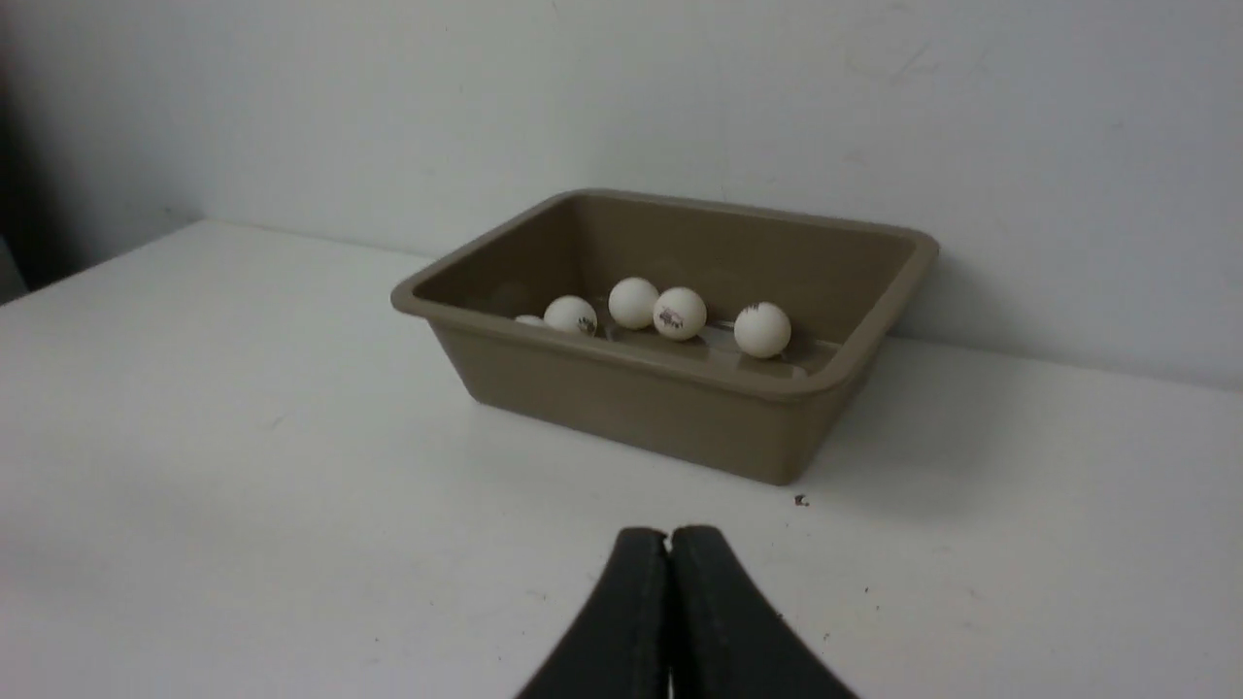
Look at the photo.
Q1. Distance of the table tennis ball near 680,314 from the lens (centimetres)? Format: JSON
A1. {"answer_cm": 64.8}

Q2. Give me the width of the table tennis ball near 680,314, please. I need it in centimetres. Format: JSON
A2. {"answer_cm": 4.0}

